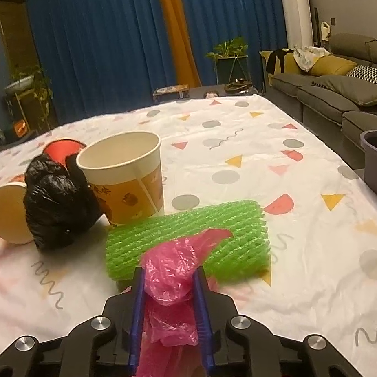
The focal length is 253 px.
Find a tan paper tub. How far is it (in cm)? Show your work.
Position in the image: (125, 180)
Edges: (91, 188), (160, 167)
Size in pixels = √((160 − 91)² + (188 − 167)²) = 72 px
Physical size ≈ 5.8 cm
Depth = focal length × physical size ÷ size in pixels = 253 × 5.8 ÷ 72 = 20.4 cm
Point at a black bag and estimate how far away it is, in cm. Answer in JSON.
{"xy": [60, 205], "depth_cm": 20.4}
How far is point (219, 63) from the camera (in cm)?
118.0
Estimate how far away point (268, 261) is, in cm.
17.6
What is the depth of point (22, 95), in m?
1.90
